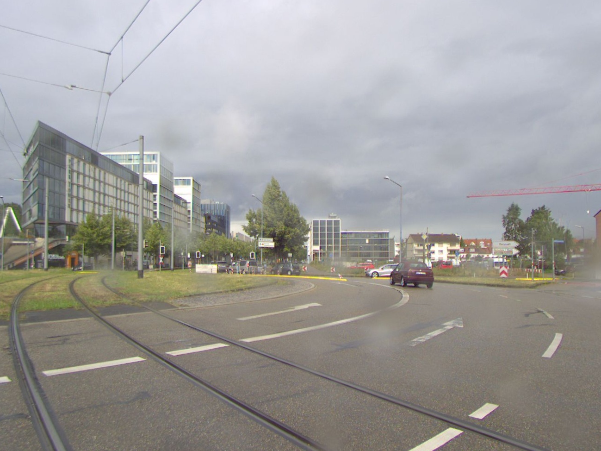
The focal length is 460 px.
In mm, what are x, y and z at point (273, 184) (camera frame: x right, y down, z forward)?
(-4611, -6520, 75280)

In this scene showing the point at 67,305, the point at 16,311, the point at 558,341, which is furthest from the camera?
the point at 67,305

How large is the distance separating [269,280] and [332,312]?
11.1 metres

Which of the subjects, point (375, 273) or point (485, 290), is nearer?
point (485, 290)

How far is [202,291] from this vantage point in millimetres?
15628

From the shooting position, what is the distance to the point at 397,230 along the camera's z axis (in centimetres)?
5060

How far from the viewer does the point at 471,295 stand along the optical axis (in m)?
34.0

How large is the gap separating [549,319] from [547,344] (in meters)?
3.89

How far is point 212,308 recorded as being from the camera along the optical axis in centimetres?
1210

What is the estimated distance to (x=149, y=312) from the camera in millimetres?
10730

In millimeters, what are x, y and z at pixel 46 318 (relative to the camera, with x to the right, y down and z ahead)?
(-5522, 1943, 9498)

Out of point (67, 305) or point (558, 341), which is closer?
point (558, 341)

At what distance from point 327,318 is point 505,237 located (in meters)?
27.4

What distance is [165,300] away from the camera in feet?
42.8

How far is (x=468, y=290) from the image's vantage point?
34.4m

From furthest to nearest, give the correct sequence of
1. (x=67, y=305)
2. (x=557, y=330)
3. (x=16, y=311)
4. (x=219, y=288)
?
1. (x=219, y=288)
2. (x=67, y=305)
3. (x=16, y=311)
4. (x=557, y=330)

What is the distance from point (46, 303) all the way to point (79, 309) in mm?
1013

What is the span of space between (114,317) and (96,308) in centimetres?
193

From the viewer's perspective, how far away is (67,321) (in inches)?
363

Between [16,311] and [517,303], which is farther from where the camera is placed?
[517,303]

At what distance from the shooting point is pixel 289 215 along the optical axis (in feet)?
238

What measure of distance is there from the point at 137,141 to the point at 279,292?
17015 millimetres

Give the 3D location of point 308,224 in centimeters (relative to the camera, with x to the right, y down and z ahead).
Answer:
(113, -12, 7389)
